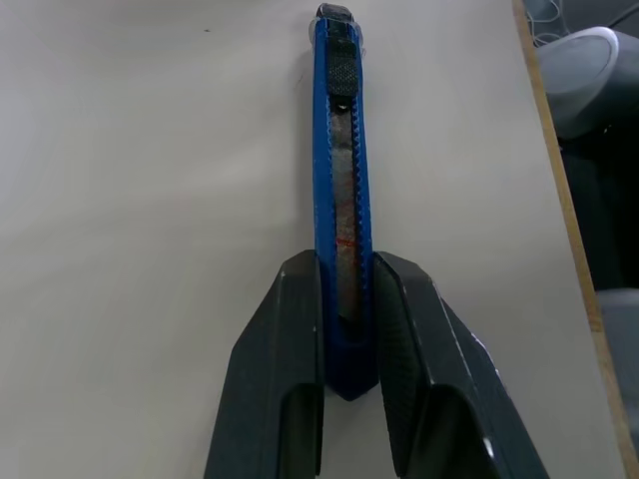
[request] Depth of the spot at pixel 381,357 from the viewer?
[reply] 8.0 cm
[request] Depth of the spot at pixel 366,123 from the viewer?
[reply] 12.6 cm
[request] Depth of the spot at pixel 356,343 from the viewer?
[reply] 8.5 cm
[request] Depth of the spot at pixel 186,250 from the viewer?
[reply] 10.7 cm
[request] Depth of the spot at pixel 358,317 from the viewer?
[reply] 8.7 cm
[request] Depth of the spot at pixel 213,197 from the viewer?
[reply] 11.4 cm
[request] What's the depth of the spot at pixel 461,346 in this frame?
[reply] 6.4 cm
